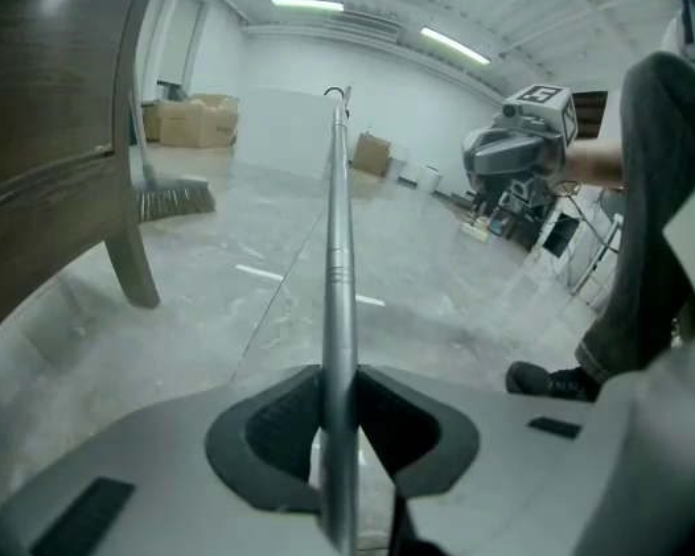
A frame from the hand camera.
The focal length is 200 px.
Q: Does the spot at (208, 260) sit beyond the 0.2 m mark from the camera?
A: Yes.
Q: Is the spot at (223, 115) further back in the scene than the spot at (436, 192)?
A: No.
Q: Of the spot at (164, 181) and the spot at (419, 176), which sits deeper in the scene?
A: The spot at (419, 176).
